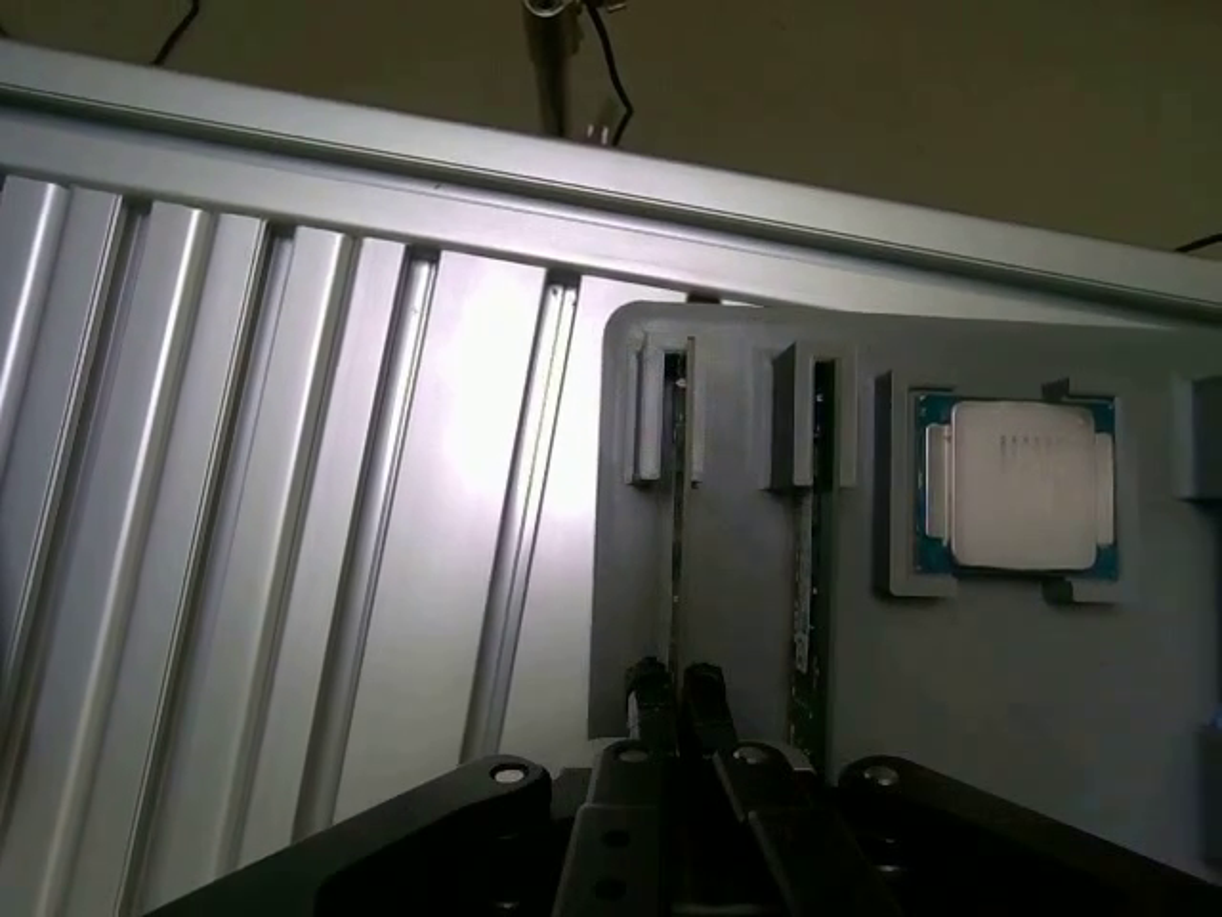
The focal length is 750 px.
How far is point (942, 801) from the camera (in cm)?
9.4
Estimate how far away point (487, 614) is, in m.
0.21
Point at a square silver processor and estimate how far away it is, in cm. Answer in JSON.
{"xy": [1020, 472], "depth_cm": 19.5}
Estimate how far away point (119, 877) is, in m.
0.19
